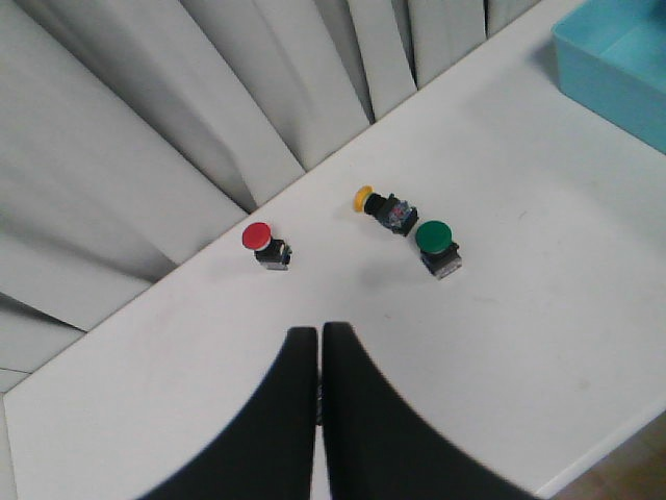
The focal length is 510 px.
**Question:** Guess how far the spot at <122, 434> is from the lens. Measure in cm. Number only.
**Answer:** 65.2

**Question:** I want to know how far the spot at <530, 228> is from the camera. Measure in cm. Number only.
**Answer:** 58.7

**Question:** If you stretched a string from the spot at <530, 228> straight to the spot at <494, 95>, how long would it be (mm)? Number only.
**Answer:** 211

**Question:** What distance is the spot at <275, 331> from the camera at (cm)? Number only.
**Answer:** 64.3

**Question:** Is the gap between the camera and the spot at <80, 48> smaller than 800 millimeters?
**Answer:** yes

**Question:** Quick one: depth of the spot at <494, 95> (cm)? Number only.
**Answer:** 69.6

